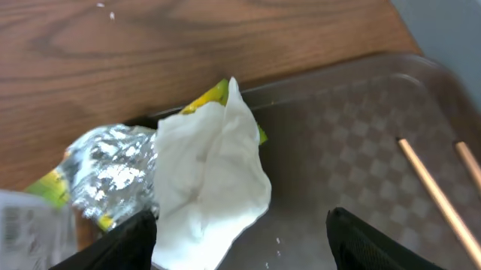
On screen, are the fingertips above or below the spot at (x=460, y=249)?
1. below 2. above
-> 2
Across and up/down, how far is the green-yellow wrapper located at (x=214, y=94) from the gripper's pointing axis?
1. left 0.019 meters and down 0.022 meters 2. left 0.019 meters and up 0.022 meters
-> 2
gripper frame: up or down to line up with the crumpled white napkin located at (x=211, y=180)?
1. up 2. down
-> 2
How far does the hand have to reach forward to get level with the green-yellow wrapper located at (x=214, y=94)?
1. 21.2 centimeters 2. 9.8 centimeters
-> 2
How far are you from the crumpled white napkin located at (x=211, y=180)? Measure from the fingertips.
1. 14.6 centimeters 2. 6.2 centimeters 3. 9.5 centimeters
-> 2
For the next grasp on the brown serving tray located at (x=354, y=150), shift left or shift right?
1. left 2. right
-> 2
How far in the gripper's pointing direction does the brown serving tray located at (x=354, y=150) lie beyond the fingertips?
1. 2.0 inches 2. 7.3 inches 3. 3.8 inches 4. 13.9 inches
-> 3
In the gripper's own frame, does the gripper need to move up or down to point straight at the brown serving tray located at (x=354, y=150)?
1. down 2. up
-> 1
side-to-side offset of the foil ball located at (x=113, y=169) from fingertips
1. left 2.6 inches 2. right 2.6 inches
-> 1
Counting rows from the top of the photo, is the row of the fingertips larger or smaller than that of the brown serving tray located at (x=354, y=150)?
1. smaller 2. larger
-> 2
